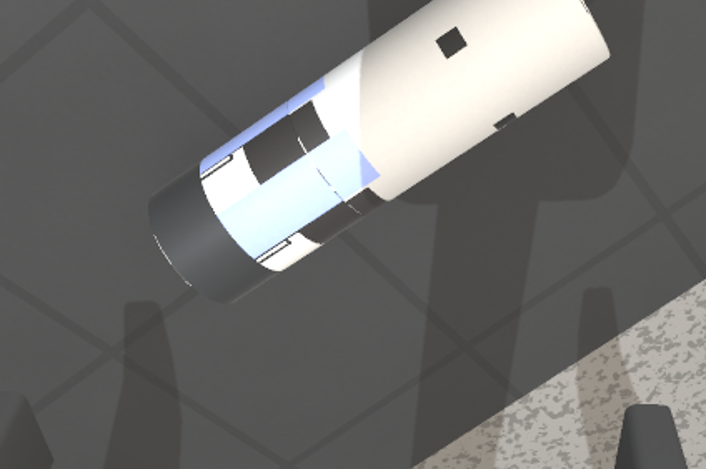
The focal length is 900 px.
Query: Is the gripper's aim off the battery at [378, 123] by no more than 1.3 centimetres?
Result: No
Query: How far ahead of your fingertips is the battery at [378, 123], counting only the way the gripper faces? Reply in plain English.
Result: Moving straight along its axis, the tool tip reaches the level of the battery at [378, 123] after 3.6 centimetres.
